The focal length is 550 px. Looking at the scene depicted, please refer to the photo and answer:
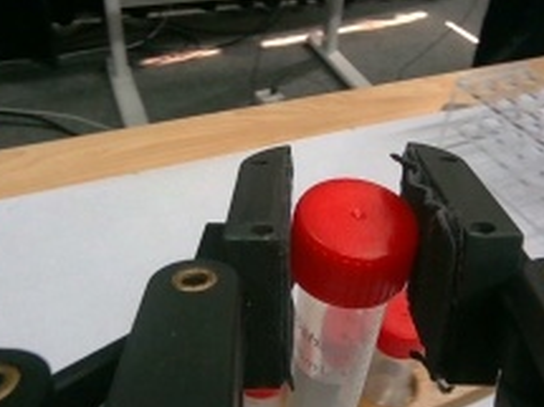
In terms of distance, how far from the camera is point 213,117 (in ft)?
1.800

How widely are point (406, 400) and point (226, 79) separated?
1.705 m

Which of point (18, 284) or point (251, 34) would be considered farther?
point (251, 34)

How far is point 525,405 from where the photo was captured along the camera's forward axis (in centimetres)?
6.8

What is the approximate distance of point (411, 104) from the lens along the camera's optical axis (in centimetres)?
58.4

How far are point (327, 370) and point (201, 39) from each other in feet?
6.803

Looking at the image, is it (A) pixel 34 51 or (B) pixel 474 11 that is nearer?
(A) pixel 34 51

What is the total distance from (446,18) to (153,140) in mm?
2136

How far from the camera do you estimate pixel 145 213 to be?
407 millimetres

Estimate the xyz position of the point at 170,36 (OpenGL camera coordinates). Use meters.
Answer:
(-0.377, 0.626, -2.047)

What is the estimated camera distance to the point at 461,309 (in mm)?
75

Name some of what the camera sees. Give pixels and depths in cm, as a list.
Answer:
- tube [335,337]: 9.5 cm

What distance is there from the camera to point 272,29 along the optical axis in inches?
84.74

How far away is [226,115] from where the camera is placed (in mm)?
553

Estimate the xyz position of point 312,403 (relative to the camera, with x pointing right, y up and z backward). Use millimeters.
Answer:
(8, -38, -107)

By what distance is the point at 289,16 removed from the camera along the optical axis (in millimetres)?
2248

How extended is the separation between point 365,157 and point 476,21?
7.054 feet

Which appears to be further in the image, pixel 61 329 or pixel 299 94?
pixel 299 94
